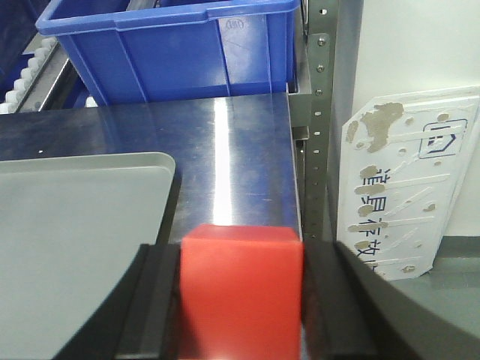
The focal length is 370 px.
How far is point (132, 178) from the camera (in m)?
0.46
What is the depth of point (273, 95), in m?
0.56
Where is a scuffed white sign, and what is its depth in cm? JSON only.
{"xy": [397, 181], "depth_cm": 94.6}
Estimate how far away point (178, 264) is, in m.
0.10
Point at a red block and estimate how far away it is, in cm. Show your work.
Position in the image: (241, 278)
Endpoints: (180, 291), (300, 294)
Span in pixels = √((300 − 180)² + (294 − 291)²) = 120 px
Physical span ≈ 3.2 cm
Depth = focal length × physical span ÷ span in pixels = 370 × 3.2 ÷ 120 = 9.9 cm
